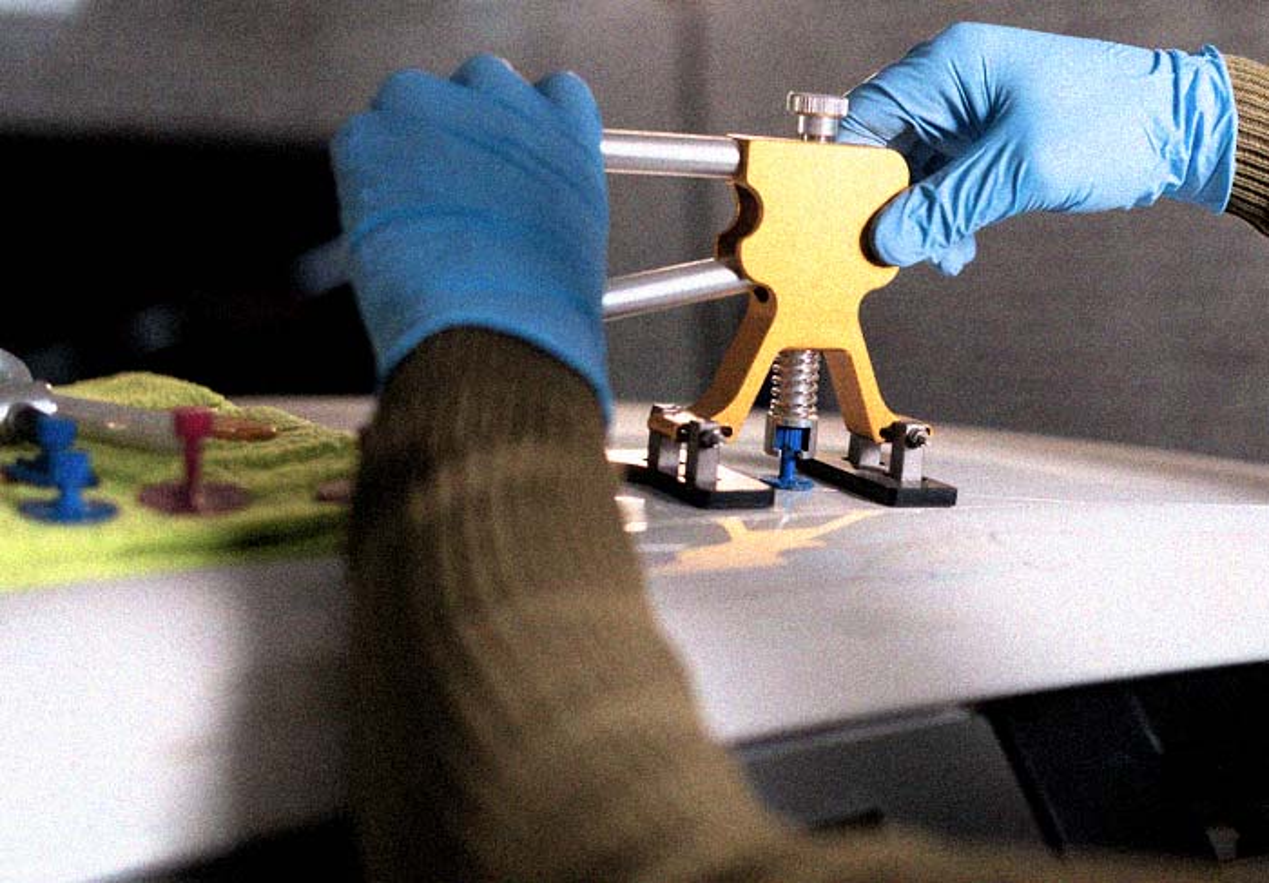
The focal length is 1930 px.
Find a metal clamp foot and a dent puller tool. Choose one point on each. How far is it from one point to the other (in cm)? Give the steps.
Metal clamp foot: at (885, 468), depth ≈ 80.1 cm
Dent puller tool: at (780, 316), depth ≈ 75.6 cm
Offset in the image plane ≈ 7.6 cm
Depth offset = 80.1 − 75.6 = 4.5 cm
Total distance = √(offset in the image plane² + depth offset²) = √(7.6² + 4.5²) = 8.8 cm
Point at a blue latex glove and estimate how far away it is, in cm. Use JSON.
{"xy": [1039, 133], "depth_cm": 79.2}
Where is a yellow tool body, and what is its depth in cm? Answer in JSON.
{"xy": [805, 271], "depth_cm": 75.6}
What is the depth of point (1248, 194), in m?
0.883
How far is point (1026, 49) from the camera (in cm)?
81.2
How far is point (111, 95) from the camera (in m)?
0.991
